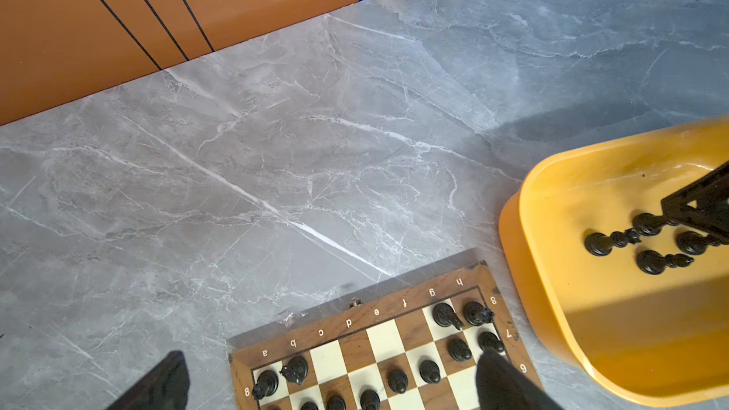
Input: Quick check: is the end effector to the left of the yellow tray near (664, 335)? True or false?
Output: True
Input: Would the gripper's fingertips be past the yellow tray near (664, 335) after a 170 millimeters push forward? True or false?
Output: True
